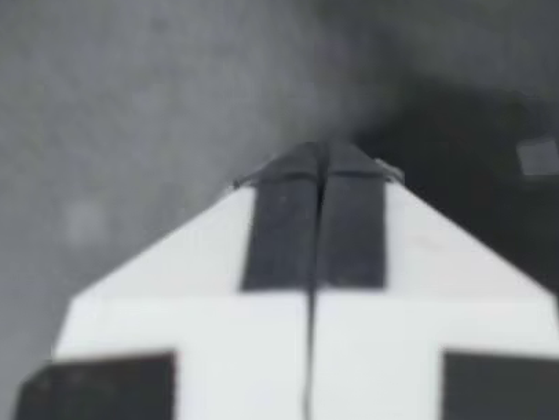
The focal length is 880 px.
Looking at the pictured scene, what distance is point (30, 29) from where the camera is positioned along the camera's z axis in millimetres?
489

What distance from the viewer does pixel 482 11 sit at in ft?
1.474

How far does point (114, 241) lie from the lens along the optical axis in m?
0.418

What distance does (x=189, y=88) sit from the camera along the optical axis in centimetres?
45.4

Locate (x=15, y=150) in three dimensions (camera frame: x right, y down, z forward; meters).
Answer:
(-0.135, -0.030, 0.452)

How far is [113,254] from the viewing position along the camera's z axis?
0.414 meters

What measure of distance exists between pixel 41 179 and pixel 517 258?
0.765ft

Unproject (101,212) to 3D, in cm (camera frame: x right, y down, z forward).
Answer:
(-8.6, 0.1, 42.7)

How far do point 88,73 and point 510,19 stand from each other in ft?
0.732

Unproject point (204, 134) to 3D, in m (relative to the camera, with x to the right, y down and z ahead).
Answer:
(-0.037, -0.038, 0.439)

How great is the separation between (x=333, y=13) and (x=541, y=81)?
4.55 inches

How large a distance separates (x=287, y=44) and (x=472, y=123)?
0.353ft

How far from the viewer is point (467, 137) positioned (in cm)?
41.6

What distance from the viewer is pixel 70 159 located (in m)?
0.446

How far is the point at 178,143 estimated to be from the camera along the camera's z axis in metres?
0.439

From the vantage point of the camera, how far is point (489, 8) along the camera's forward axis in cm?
44.9

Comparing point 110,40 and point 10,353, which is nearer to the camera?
point 10,353

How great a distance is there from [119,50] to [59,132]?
0.057m

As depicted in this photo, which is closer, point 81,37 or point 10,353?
point 10,353

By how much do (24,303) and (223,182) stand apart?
0.107 meters
